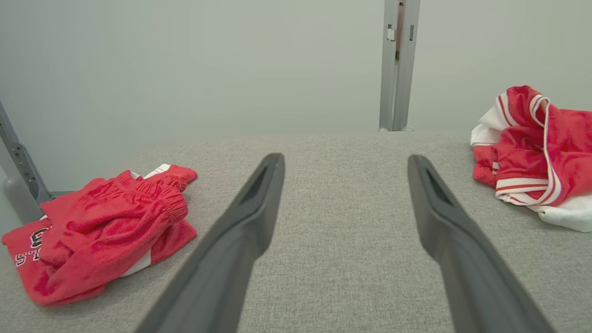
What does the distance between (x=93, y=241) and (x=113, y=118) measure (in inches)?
27.96

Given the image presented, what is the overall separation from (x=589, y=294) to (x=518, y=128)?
0.189m

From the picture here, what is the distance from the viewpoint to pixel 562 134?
0.294 metres

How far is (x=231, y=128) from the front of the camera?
851 millimetres

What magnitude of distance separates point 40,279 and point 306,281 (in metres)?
0.222

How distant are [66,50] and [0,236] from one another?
439mm

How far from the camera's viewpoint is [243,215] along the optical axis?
0.269ft

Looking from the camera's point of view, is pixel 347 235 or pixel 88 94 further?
pixel 88 94

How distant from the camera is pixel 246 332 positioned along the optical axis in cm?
23.2

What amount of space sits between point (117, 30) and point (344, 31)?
528 millimetres

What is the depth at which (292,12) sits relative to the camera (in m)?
0.689

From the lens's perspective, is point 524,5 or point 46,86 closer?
point 524,5

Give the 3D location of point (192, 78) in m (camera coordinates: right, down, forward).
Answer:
(-0.254, -0.218, 0.791)

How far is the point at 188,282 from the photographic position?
2.62 inches

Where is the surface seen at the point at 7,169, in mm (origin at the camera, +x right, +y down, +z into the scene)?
(-622, 6, 723)

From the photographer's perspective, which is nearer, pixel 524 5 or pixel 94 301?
pixel 94 301

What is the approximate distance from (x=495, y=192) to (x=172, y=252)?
0.330m

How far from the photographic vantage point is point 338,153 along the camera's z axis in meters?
0.436

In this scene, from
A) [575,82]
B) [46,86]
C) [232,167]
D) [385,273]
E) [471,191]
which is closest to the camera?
[385,273]

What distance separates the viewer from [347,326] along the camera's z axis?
0.739 ft

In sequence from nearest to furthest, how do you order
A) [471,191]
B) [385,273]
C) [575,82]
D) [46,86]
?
[385,273] → [471,191] → [575,82] → [46,86]

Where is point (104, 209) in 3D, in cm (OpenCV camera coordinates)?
(-16.7, 3.7, 29.4)

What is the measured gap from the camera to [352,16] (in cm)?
68.0
